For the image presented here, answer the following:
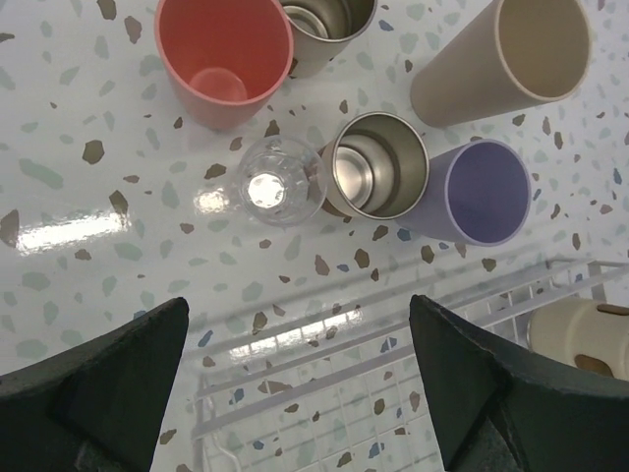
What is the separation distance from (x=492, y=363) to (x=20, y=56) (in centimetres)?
35.7

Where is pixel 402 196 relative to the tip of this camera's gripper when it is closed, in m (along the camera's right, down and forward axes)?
(0.074, -0.059, 0.159)

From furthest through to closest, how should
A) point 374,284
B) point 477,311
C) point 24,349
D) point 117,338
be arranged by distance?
point 477,311 → point 374,284 → point 24,349 → point 117,338

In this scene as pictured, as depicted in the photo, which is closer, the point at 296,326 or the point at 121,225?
the point at 121,225

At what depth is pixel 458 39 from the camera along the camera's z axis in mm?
295

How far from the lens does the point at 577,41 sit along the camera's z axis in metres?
0.28

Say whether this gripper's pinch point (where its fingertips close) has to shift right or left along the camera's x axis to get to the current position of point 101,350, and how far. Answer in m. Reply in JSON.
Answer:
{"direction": "left", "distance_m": 0.045}

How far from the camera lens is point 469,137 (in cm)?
39.6

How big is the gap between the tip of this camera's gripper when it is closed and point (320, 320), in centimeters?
20.8

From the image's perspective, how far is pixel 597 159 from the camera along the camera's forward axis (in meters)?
0.45

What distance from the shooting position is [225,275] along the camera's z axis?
12.70 inches

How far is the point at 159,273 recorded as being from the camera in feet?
1.01

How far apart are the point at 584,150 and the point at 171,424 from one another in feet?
1.71

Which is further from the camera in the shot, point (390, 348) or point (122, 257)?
point (390, 348)

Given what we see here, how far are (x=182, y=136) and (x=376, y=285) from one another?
0.22 metres

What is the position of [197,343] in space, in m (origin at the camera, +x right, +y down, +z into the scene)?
(-0.103, 0.087, 0.316)

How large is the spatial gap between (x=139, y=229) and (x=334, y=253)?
166 mm

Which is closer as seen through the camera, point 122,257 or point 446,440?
point 446,440

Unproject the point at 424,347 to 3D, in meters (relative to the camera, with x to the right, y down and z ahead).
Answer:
(0.035, 0.037, 0.129)

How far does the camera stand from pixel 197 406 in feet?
1.02

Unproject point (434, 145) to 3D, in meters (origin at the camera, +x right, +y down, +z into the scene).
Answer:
(0.114, -0.094, 0.383)

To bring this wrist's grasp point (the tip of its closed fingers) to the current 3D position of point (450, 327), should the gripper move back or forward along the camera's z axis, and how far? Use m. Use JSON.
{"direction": "back", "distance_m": 0.041}

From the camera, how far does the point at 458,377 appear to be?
10.0cm

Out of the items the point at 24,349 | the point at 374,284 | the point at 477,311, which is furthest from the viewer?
the point at 477,311

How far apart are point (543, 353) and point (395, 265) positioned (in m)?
0.16

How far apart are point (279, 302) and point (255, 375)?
6.6 centimetres

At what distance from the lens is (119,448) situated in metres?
0.09
